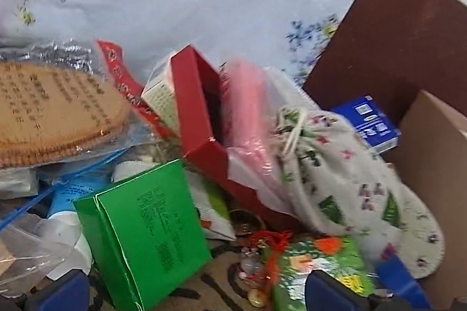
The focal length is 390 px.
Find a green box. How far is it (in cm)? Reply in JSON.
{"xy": [142, 228], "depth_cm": 18.2}
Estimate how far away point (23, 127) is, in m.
0.183
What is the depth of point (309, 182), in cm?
23.5
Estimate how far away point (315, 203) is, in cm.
23.8
